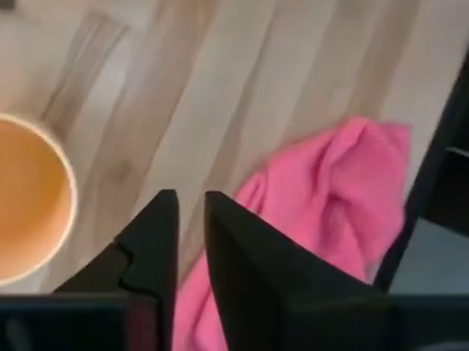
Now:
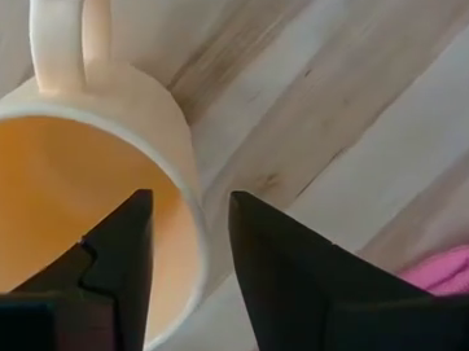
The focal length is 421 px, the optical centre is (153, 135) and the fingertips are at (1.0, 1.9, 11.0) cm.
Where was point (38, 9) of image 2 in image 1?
out of view
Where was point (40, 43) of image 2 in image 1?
out of view
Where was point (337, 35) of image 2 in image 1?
[133, 67]
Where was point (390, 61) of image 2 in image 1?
[168, 75]
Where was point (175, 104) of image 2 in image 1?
[50, 129]
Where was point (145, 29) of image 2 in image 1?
[17, 85]
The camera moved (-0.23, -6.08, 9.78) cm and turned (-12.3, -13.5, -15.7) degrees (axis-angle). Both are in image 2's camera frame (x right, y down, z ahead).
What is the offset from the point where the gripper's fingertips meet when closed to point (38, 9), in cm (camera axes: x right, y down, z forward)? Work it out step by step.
Match in image 1: out of view, so can't triangulate
Estimated depth ≈ 10.3 cm
Right of the camera = (x - centre x) × depth / focal length = (38 - 153) × 10.3 / 421 = -2.8 cm
Down from the camera = (y - centre y) × depth / focal length = (9 - 135) × 10.3 / 421 = -3.1 cm
From the fingertips = (right, down, depth) - fingertips = (-2.8, -3.1, 10.3) - (1.0, 1.9, 11.0) = (-3.8, -5.0, -0.7) cm
Would closing now pinch that exact spot? no
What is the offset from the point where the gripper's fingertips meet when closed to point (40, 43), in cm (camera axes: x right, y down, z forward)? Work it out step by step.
Match in image 1: out of view, so can't triangulate
Estimated depth ≈ 10.5 cm
Right of the camera = (x - centre x) × depth / focal length = (40 - 153) × 10.5 / 421 = -2.8 cm
Down from the camera = (y - centre y) × depth / focal length = (43 - 135) × 10.5 / 421 = -2.3 cm
From the fingertips = (right, down, depth) - fingertips = (-2.8, -2.3, 10.5) - (1.0, 1.9, 11.0) = (-3.8, -4.2, -0.5) cm
Would closing now pinch that exact spot? no
